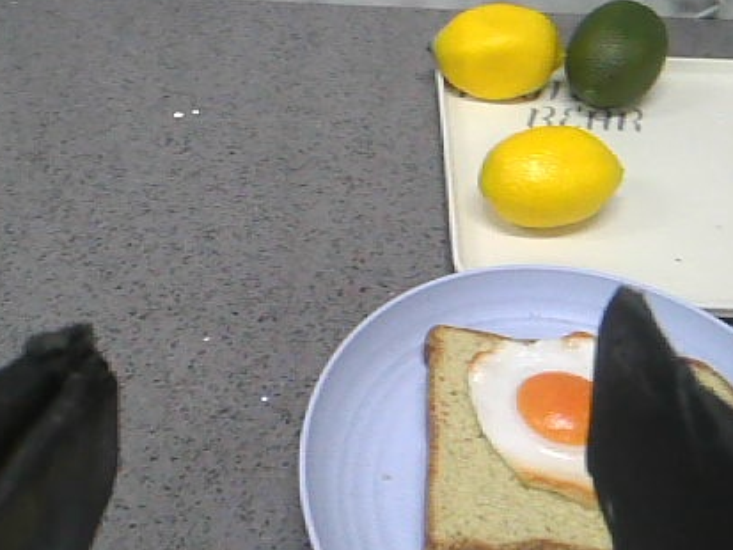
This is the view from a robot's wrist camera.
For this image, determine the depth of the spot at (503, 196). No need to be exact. Approximately 0.48 m.
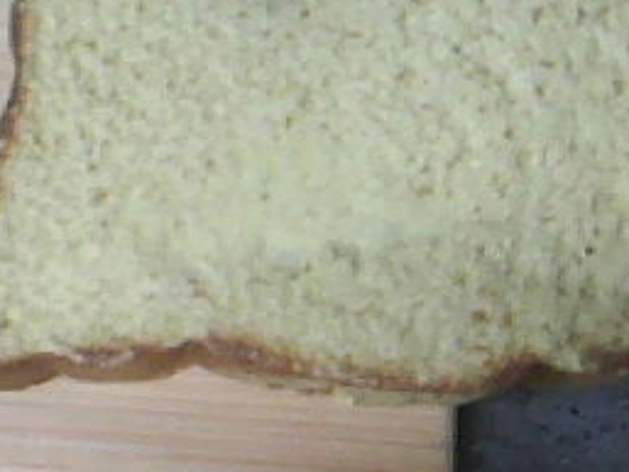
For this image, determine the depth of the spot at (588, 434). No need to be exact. Approximately 0.24 m.
